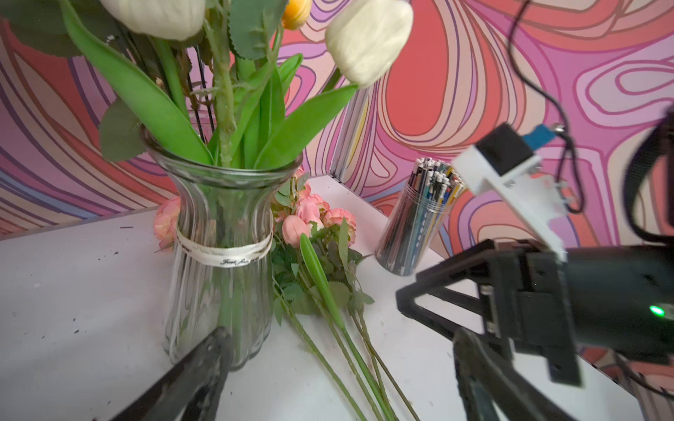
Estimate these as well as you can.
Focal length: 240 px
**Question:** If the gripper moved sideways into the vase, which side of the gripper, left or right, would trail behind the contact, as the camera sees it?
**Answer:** Right.

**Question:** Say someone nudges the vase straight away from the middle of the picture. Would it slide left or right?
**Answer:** Left.

